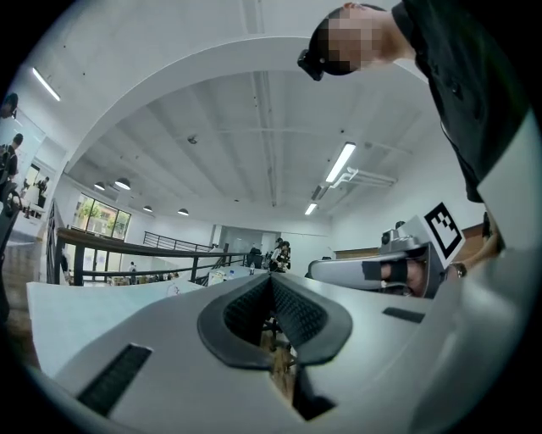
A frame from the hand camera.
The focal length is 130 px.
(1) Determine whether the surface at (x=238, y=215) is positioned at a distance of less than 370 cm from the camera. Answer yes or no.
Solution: No
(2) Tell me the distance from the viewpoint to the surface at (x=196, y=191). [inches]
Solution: 225.7 in
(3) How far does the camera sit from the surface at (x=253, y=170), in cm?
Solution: 390.1 cm
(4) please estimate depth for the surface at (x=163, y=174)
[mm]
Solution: 4113 mm
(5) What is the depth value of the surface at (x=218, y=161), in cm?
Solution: 358.5 cm
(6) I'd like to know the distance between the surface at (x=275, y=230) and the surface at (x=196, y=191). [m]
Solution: 4.317 m
